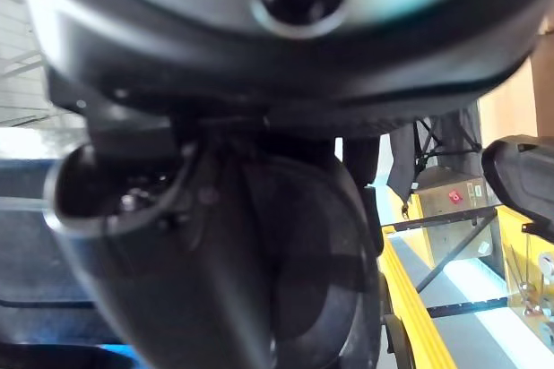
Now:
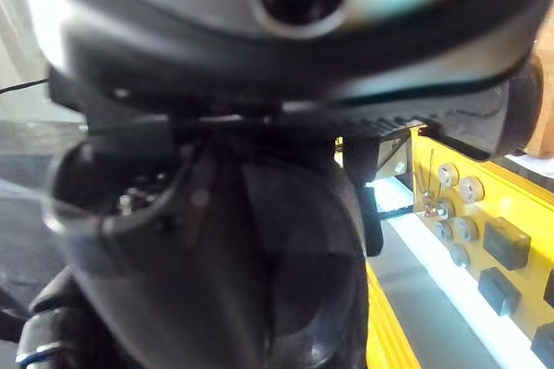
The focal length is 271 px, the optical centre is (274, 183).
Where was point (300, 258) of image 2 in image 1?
moved
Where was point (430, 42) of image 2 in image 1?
on the gripper
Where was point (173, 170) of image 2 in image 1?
on the gripper
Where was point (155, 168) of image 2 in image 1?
on the gripper
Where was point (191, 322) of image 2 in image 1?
on the gripper
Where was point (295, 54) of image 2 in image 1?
on the gripper
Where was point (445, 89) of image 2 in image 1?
on the gripper
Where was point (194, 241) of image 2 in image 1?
on the gripper
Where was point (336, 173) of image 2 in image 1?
on the gripper
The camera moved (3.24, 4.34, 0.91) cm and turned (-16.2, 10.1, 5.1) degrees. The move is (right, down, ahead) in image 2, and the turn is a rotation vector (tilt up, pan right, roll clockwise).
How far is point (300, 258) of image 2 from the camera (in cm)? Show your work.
In image 1: it moved, so can't triangulate
Estimated depth ≈ 8.0 cm
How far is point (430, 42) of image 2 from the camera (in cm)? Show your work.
In image 1: it moves with the camera, so can't triangulate
Estimated depth ≈ 5.0 cm
